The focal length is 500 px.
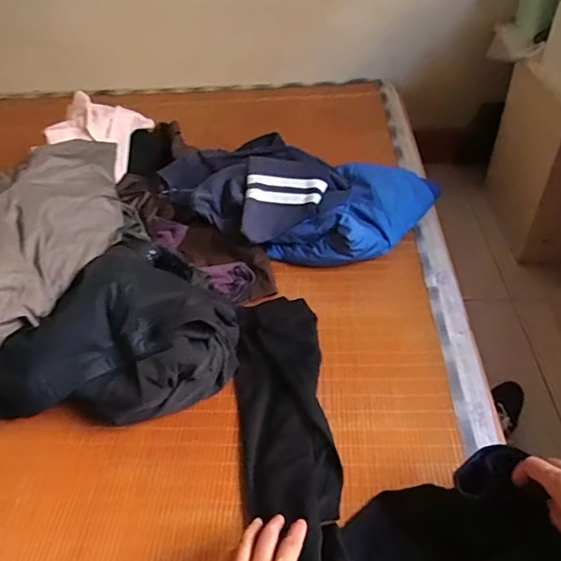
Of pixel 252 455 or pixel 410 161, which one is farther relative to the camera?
pixel 410 161

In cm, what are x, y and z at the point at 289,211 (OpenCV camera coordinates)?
(1.9, -14.7, 107.1)

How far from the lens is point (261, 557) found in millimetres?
549

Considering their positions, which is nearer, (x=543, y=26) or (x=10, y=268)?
(x=10, y=268)

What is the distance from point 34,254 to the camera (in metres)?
0.77

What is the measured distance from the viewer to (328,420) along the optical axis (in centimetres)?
78.3

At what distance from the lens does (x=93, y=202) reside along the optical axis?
2.798 feet

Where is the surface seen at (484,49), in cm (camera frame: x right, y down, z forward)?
(66.4, -75.2, 163.5)

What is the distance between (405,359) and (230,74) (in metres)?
1.66

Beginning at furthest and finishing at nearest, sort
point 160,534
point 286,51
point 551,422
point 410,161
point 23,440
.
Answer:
point 286,51 → point 410,161 → point 551,422 → point 23,440 → point 160,534

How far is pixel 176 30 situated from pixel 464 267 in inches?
58.05

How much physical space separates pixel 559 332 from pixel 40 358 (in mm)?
1227

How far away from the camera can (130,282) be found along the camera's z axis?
0.77m

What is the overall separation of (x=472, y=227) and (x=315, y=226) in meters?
0.81

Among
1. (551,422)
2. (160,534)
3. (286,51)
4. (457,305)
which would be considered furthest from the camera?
(286,51)

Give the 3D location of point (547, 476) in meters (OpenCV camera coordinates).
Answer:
(0.280, 0.205, 0.529)

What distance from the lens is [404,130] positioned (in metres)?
1.47

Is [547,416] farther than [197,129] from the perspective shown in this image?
No

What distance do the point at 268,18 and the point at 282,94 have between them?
477 mm

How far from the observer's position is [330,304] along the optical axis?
986mm

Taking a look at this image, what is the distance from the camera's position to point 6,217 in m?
0.76

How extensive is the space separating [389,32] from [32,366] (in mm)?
1639

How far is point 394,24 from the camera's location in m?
1.77
